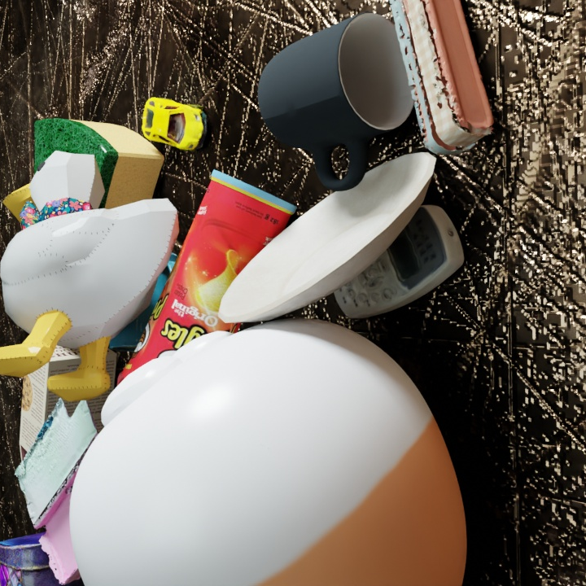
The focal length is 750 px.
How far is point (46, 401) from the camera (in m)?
0.936
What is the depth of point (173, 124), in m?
0.784
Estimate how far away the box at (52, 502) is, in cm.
85.8
